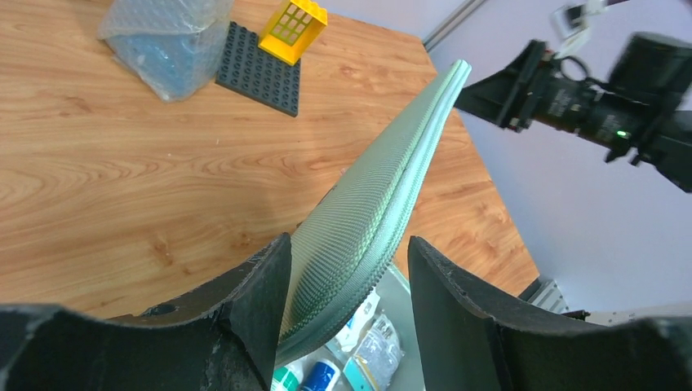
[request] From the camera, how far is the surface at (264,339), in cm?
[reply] 10.1 centimeters
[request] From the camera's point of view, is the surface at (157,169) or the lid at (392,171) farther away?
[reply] The surface at (157,169)
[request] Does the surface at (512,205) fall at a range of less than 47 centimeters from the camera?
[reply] No
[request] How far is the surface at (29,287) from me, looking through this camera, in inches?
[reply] 11.4 inches
